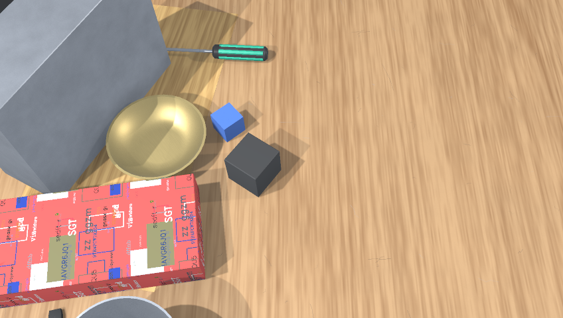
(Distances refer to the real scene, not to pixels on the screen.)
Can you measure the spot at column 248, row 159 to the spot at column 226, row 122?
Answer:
7.3 cm
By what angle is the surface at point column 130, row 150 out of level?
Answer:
27°
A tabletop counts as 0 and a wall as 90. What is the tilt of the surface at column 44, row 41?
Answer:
0°
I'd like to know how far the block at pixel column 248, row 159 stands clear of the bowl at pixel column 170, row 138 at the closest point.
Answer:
3.9 cm
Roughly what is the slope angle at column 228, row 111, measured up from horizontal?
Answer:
0°
